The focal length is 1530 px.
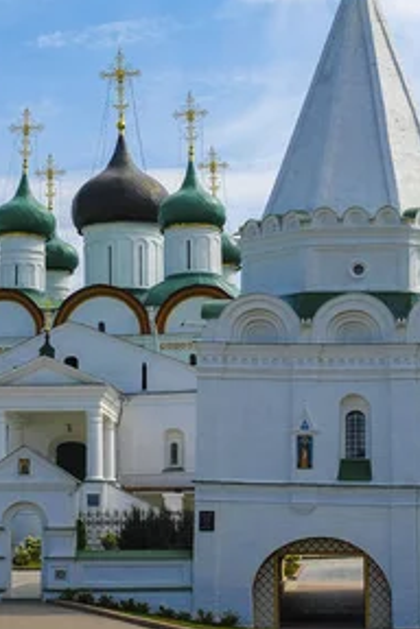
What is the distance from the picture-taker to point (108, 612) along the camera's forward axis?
24960 mm

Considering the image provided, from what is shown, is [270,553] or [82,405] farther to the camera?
[82,405]

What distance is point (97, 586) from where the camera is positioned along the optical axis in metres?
26.6

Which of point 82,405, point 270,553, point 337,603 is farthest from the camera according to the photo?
point 82,405

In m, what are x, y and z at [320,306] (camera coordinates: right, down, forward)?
(1.92, -0.13, 26.79)

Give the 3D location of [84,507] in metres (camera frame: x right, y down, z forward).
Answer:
(-2.96, 4.55, 35.87)

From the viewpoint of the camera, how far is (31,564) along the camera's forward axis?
33.3 metres

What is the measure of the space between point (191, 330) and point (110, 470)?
7971mm

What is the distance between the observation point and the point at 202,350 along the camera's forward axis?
1035 inches

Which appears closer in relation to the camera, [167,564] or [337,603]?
[167,564]

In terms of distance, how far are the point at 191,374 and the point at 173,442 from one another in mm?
1944

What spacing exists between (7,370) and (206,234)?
8.41m

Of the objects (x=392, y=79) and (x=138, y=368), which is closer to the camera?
(x=392, y=79)

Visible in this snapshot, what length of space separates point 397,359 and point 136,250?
23938mm

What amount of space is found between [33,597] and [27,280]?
2132cm

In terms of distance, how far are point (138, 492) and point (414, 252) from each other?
15.9m

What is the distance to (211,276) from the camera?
47560 millimetres

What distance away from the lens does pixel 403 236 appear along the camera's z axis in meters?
27.4

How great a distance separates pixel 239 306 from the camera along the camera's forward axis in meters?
26.6

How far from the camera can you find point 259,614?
85.6 feet

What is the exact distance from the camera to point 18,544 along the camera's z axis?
34342 mm

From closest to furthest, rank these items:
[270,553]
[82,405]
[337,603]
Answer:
[270,553], [337,603], [82,405]

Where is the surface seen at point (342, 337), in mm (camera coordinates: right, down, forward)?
(2299, 401, 26728)
